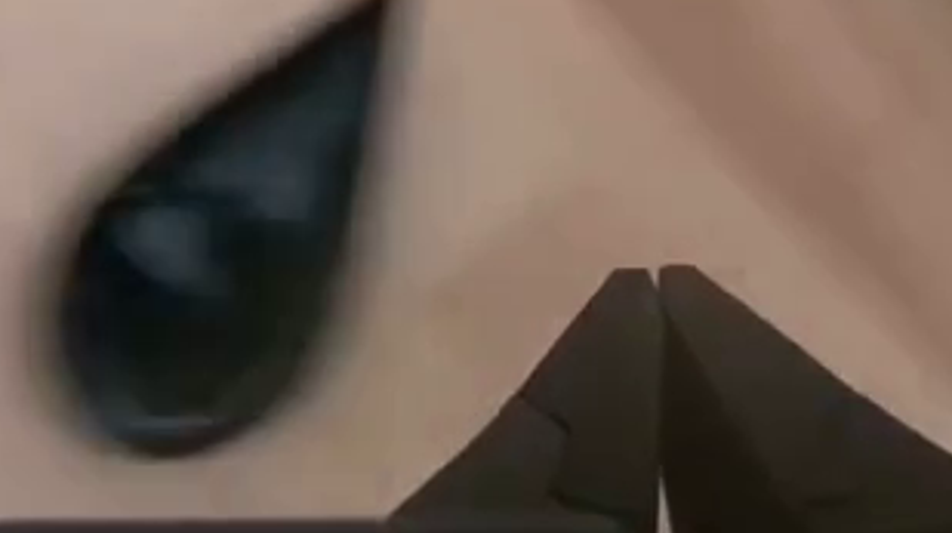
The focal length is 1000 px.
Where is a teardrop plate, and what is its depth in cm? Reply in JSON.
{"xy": [204, 272], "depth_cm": 17.5}
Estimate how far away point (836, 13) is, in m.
0.223
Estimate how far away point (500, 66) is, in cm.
20.3
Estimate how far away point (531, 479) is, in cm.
6.1
